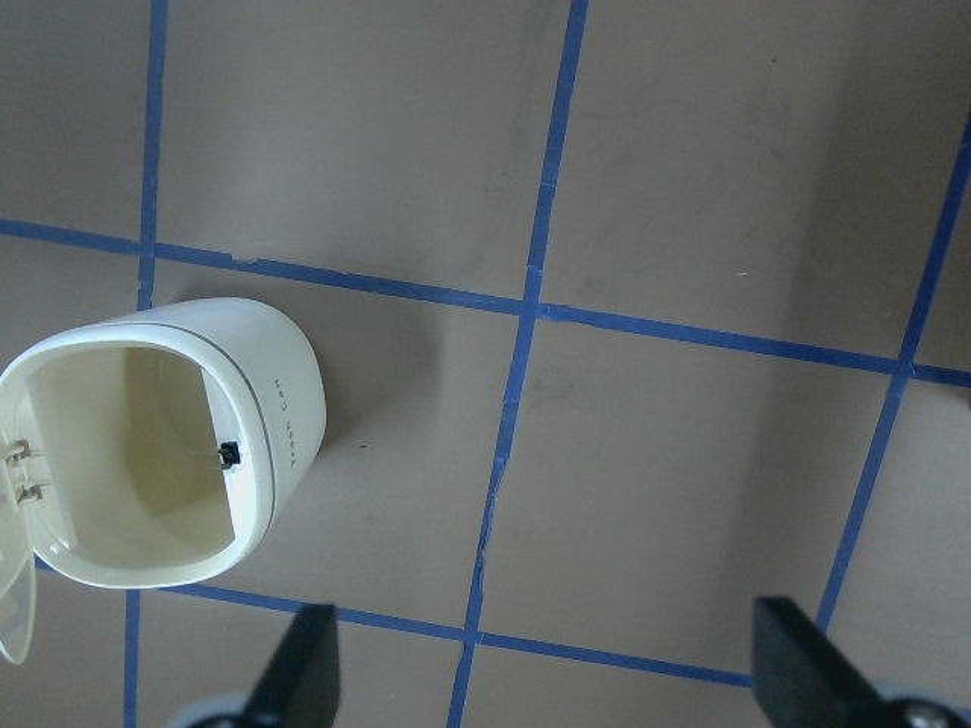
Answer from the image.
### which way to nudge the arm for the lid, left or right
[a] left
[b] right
a

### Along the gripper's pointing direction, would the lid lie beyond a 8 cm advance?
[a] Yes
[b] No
a

